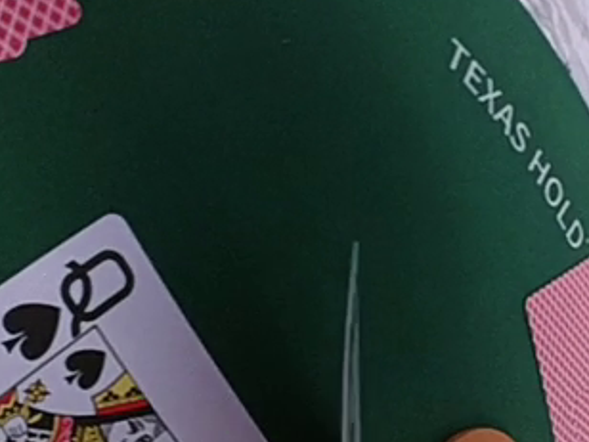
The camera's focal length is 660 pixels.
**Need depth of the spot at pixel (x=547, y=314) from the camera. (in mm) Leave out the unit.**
201

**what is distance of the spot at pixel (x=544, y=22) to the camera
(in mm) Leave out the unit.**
229

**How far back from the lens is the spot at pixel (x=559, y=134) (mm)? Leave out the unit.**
220

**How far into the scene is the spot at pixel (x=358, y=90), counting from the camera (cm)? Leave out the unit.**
16.6

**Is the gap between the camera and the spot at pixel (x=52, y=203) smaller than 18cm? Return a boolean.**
True

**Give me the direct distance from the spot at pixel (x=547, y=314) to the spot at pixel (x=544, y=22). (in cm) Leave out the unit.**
11.0

